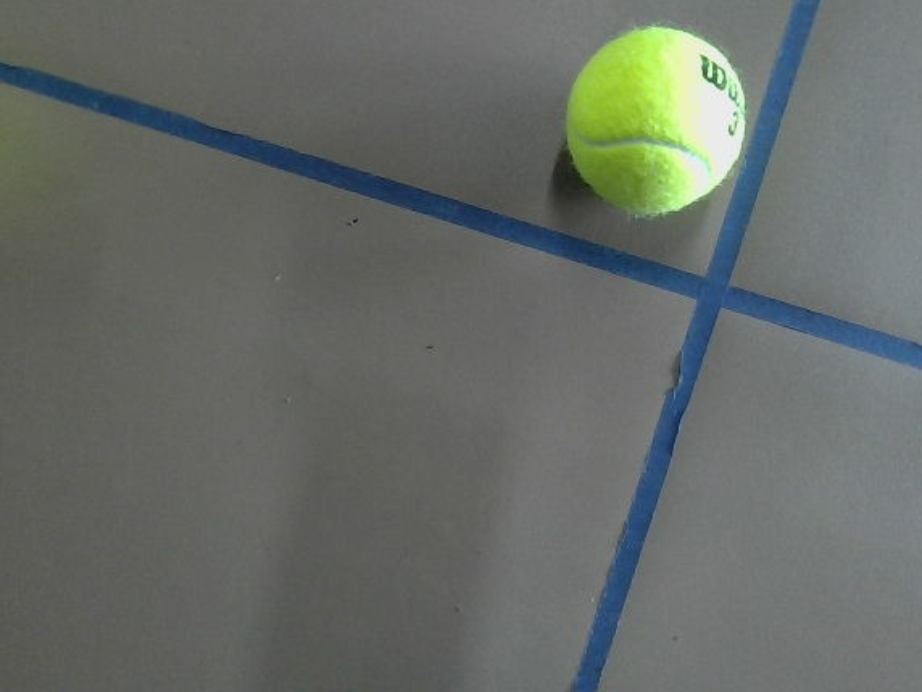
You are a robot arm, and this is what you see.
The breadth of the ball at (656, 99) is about 6.6 centimetres.
